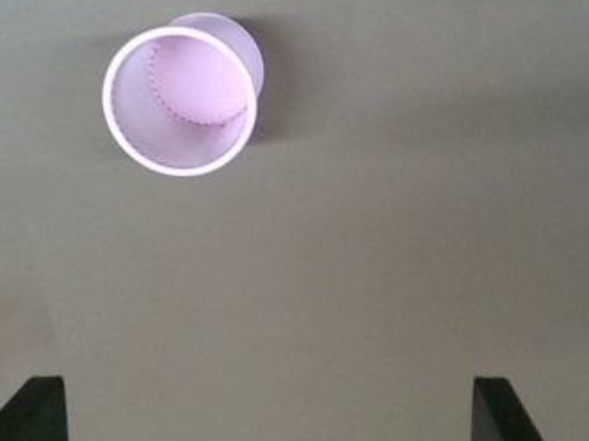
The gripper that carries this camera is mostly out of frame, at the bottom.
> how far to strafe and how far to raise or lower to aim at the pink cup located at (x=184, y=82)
left 3.2 inches, then up 3.5 inches
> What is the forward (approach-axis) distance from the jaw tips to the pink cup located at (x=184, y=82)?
13.3 inches
